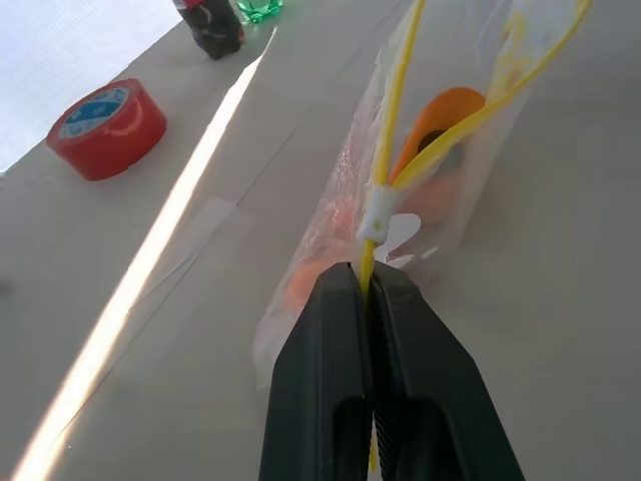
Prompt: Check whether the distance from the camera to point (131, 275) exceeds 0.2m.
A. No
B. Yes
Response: B

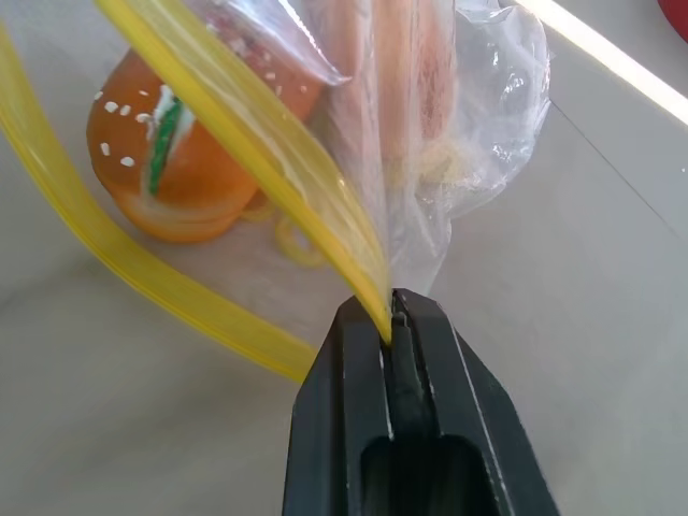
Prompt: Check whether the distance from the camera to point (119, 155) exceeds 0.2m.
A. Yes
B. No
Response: B

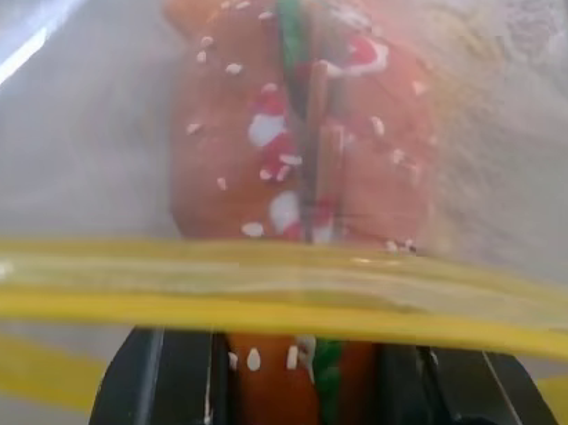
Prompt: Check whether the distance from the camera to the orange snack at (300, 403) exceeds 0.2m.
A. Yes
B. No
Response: B

